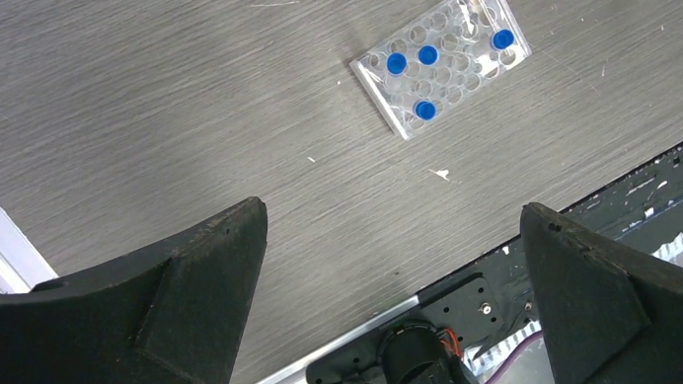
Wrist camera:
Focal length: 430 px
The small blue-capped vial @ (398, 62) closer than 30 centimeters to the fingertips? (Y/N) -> Y
